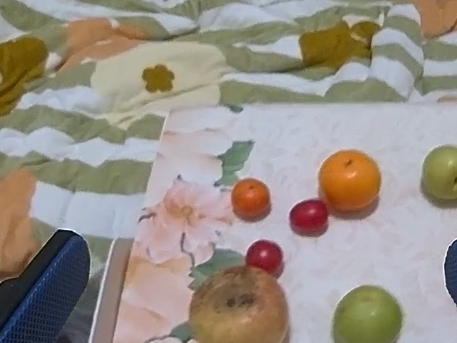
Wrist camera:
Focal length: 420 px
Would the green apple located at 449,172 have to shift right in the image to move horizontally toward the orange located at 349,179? No
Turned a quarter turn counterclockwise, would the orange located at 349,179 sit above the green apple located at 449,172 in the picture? No
